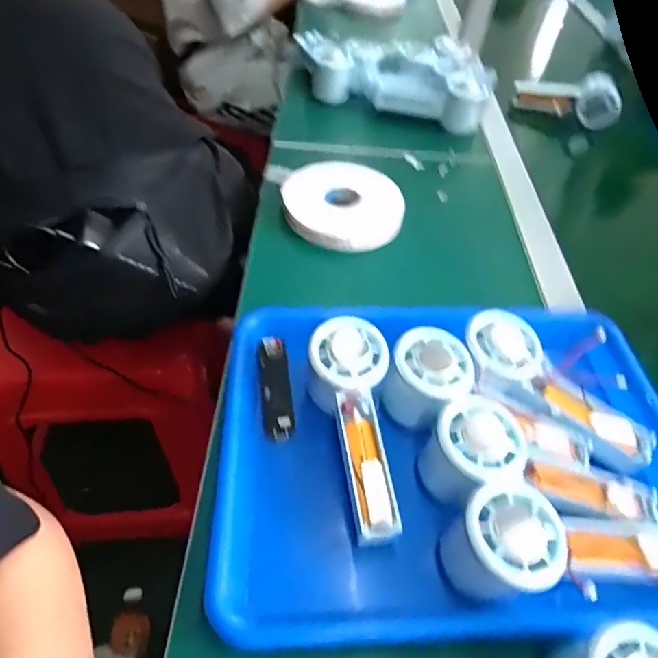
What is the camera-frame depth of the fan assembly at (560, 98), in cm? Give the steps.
Edge pixels: (513, 106), (620, 94)
Real span parallel to the image plane ~ 16.9 cm
Span in the image = sqrt((620 - 513)**2 + (106 - 94)**2) = 108 px
Focal length ~ 500 px
Distance from the camera = focal length * real span / span in the image = 500 * 16.9 / 108 = 78.2 cm
